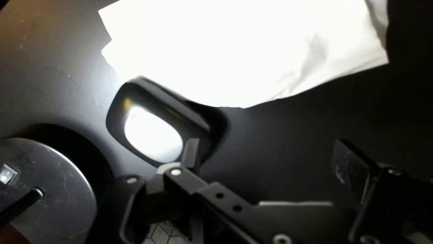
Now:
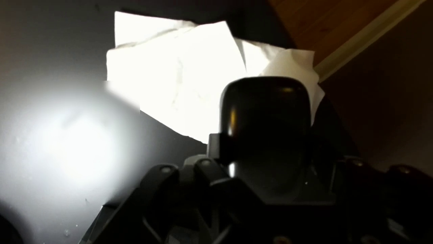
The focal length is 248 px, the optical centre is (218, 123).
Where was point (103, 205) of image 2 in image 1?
hidden
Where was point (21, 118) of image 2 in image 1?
[97, 82]
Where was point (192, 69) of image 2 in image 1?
[291, 37]
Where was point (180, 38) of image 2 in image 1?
out of view
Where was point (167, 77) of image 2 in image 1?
[258, 45]
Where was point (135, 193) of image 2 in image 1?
on the gripper
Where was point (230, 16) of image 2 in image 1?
out of view
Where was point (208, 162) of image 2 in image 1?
on the gripper
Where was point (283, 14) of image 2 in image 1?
out of view
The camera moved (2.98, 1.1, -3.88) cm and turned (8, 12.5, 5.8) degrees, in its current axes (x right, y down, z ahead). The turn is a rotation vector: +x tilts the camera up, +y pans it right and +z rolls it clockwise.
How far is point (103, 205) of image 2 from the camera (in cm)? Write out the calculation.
In image 1: hidden, so can't triangulate
Depth by eye ≈ 26.0 cm
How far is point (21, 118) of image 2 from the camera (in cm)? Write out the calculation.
In image 1: (97, 82)
Lens distortion: small
Corrected for the turn = (97, 82) rotated by (-8, -12.5, -5.8) degrees = (20, 131)
Disparity in y = 131 - 118 = 13 px
Pixels from centre = 131 - 123 = 8 px
Depth = (focal length · move down - pixels from centre · move ahead) / disparity = (248 · 1.1 - 8 · (-3.88)) / 13 = (272.8 - (-31.04)) / 13 = 303.84 / 13 = 23.4 cm
